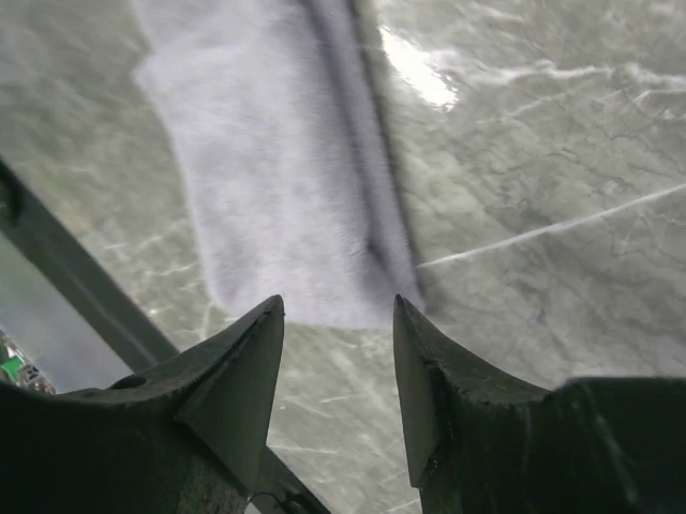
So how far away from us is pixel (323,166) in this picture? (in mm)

~196 mm

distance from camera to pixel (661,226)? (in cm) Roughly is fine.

~14 cm

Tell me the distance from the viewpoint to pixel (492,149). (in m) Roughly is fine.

~0.16 m

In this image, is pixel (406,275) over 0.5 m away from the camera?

no

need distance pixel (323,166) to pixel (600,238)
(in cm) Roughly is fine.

~12 cm

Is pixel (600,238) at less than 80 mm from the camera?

no

